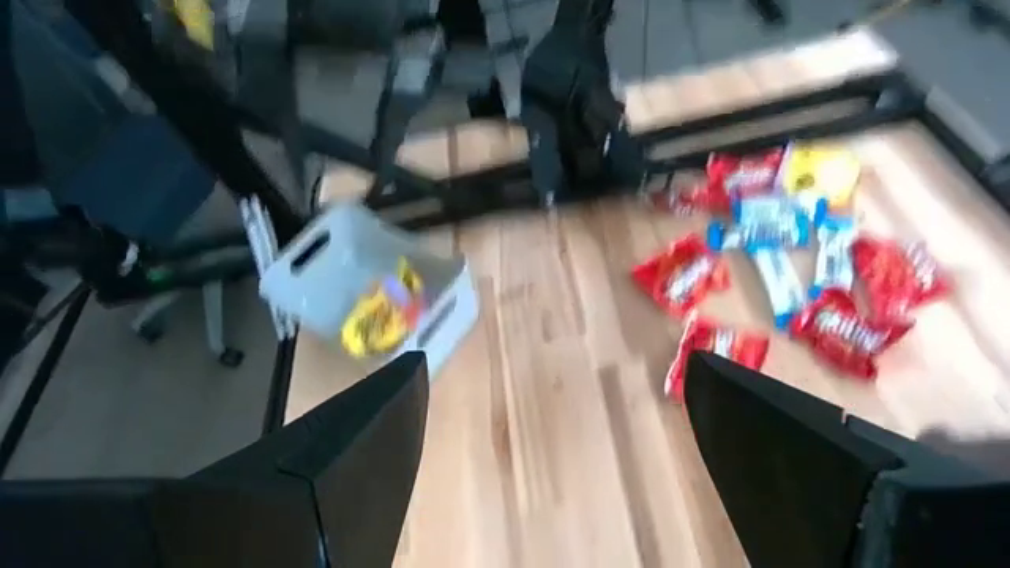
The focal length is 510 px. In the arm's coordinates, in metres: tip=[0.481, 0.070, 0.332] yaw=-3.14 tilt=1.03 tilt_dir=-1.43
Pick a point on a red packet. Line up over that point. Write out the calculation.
Red packet: pixel (849, 338)
Going straight down, the gripper lands: below the image
Error right in the image: about 0.202 m
Error up in the image: about 0.174 m
Image right, in the arm's axes = (cos(yaw), sin(yaw)) = (cos(-3.14), sin(-3.14)) = (-1.000, -0.002)
Image up, in the arm's axes = (-sin(yaw), cos(yaw)) = (0.002, -1.000)
Move = error right * image right + error up * image up = 0.202 * (-1.000, -0.002) + 0.174 * (0.002, -1.000) = (-0.202, -0.174) m
New position = tip + move = (0.481, 0.070) + (-0.202, -0.174) = (0.279, -0.104) m
Distance to move = sqrt((-0.202)^2 + (-0.174)^2) = 0.267 m
Lined up already (within 0.02 m)? 0.267 >= 0.02, so no
